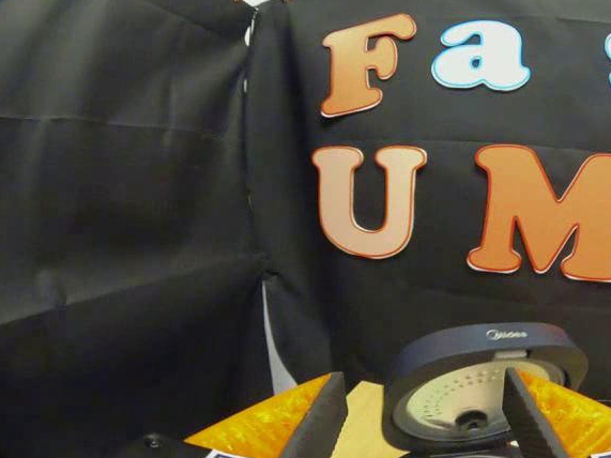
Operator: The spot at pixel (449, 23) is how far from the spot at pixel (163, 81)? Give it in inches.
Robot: 30.4in
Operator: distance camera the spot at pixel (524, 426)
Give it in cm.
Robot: 8.7cm
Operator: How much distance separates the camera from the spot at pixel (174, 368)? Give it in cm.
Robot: 79.5cm
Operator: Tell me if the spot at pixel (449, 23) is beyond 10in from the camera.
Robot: yes
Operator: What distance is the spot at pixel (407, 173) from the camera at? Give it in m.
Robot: 0.780m
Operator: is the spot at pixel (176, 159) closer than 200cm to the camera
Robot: yes
